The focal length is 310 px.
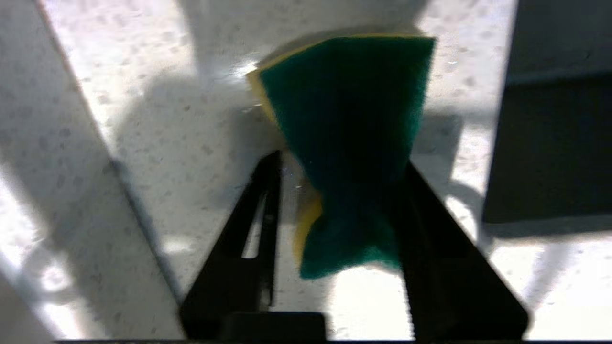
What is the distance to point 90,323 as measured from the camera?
12.4 cm

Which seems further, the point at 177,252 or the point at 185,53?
the point at 177,252

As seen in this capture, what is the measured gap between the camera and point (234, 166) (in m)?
0.138

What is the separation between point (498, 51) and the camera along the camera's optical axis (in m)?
0.117

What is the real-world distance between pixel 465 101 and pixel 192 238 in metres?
0.138

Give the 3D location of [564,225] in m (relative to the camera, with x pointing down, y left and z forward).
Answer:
(0.024, -0.124, 0.149)

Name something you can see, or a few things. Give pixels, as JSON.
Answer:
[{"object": "green-and-yellow sponge", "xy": [349, 120]}]

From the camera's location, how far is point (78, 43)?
11.7cm

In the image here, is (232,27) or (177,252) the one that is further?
(177,252)

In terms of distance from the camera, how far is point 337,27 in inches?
4.43

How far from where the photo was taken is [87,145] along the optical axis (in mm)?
129

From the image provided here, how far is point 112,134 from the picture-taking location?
131 millimetres

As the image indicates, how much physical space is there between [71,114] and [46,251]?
0.052 metres

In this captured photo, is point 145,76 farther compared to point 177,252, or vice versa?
point 177,252

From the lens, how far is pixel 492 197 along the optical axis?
14.6 centimetres

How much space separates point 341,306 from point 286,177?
0.088 m

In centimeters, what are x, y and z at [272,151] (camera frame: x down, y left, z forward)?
(-1.1, 1.5, 13.5)

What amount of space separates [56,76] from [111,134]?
0.091 feet
